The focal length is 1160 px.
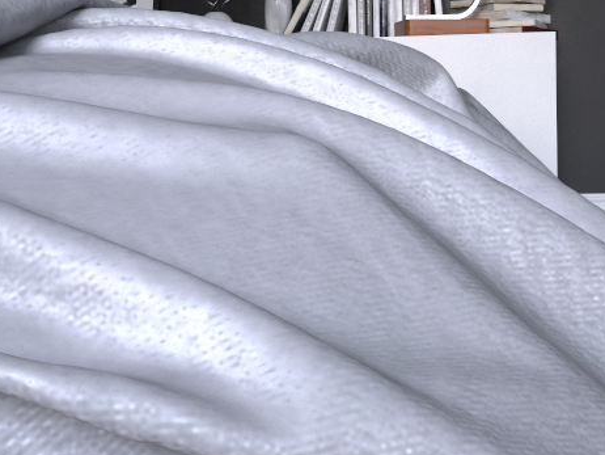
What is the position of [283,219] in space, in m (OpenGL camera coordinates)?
(-0.01, 0.00, -0.60)

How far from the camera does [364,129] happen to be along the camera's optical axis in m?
0.69

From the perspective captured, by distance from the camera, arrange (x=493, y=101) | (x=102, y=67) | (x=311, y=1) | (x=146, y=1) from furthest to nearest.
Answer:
1. (x=146, y=1)
2. (x=311, y=1)
3. (x=493, y=101)
4. (x=102, y=67)

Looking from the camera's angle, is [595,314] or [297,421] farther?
[595,314]

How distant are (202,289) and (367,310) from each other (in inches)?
4.0

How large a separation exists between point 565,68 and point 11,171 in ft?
12.8

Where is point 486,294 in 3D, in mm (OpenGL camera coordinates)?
(97, -35, -615)

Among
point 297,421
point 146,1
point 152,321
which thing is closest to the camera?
point 297,421

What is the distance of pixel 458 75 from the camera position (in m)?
3.73

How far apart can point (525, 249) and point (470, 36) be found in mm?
3105

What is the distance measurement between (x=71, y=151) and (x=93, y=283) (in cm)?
14

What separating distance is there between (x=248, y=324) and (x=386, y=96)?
0.36 m

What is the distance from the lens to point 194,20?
933mm

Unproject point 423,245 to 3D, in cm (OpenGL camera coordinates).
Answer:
(6, -1, -62)

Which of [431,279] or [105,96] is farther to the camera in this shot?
[105,96]

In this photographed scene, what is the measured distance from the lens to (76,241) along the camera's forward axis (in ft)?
1.73

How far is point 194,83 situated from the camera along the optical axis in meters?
0.71

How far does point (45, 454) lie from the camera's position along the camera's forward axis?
0.48 metres

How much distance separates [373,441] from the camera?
1.57 feet

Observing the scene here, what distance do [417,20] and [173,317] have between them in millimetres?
3334

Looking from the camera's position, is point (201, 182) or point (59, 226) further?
point (201, 182)

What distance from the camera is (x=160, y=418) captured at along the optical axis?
1.50 ft

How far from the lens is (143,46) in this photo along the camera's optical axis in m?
0.84
